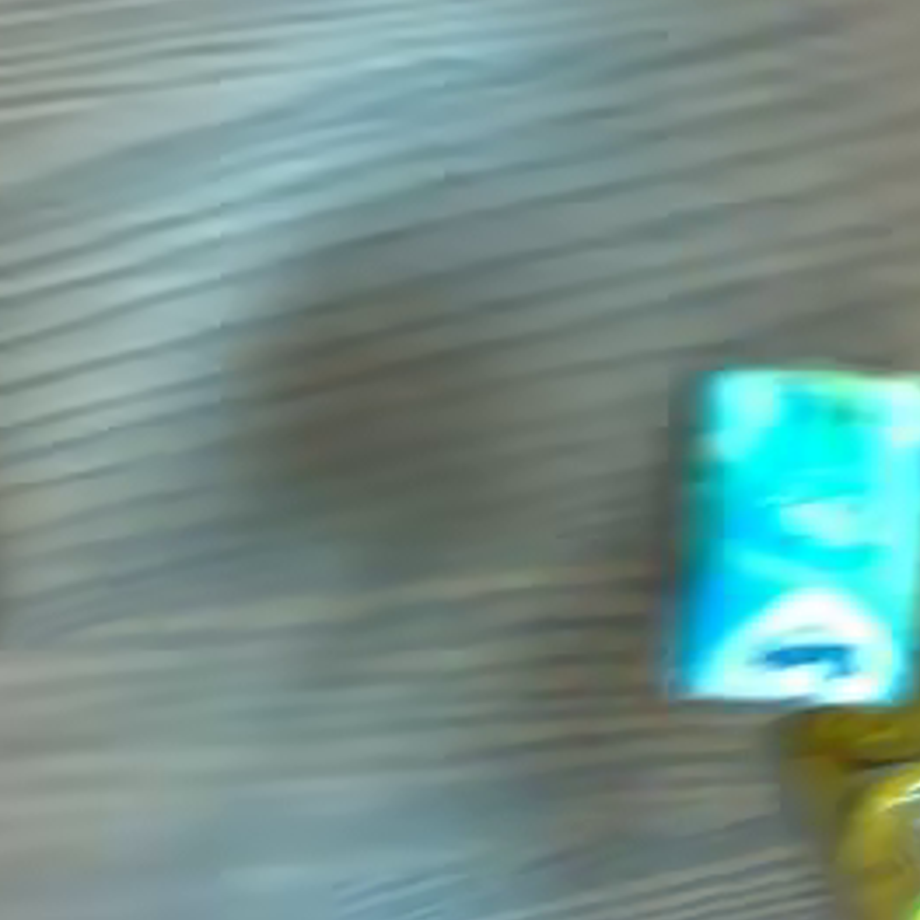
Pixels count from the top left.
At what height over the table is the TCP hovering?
7 inches.
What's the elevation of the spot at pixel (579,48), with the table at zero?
0 inches.
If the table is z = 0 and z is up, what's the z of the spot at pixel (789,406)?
1 inch.
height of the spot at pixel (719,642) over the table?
1 inch.
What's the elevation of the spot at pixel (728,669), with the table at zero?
1 inch.
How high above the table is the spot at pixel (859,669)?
1 inch.
